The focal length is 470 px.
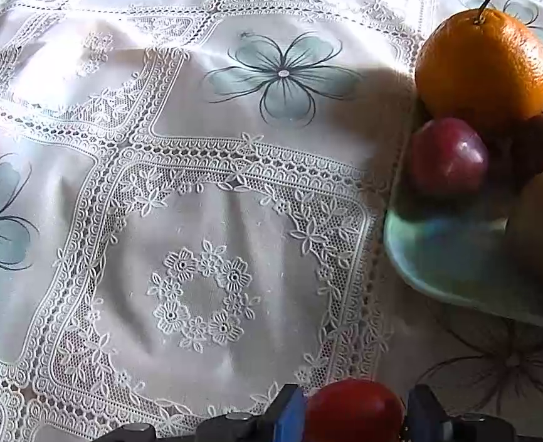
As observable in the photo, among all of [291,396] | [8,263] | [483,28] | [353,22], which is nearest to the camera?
[291,396]

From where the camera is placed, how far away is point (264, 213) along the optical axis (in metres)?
0.196

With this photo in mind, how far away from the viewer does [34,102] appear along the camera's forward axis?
23.8 cm

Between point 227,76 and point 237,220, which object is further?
point 227,76

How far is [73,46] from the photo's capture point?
26.7 cm

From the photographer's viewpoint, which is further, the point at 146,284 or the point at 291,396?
the point at 146,284

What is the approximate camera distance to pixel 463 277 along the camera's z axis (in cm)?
17.3

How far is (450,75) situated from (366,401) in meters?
0.142

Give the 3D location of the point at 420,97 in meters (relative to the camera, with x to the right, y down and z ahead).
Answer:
(0.070, -0.062, 0.216)

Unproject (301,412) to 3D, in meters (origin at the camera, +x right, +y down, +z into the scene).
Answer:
(0.008, 0.056, 0.130)

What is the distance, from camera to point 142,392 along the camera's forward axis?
6.68 inches

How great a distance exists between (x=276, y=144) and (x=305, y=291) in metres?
0.067

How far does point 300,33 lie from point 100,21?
0.138m

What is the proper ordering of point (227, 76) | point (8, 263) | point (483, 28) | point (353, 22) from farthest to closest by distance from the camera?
1. point (353, 22)
2. point (227, 76)
3. point (8, 263)
4. point (483, 28)

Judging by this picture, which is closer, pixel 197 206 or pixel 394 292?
pixel 394 292

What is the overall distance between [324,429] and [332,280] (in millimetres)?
59

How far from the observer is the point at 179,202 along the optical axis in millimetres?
204

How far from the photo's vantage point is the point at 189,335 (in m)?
0.185

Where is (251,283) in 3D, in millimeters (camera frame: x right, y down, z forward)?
(-8, 25, 189)

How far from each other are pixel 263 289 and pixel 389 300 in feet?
0.167

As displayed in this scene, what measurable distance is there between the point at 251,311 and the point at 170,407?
0.051 metres

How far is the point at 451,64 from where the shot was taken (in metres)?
0.188

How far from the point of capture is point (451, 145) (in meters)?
0.179
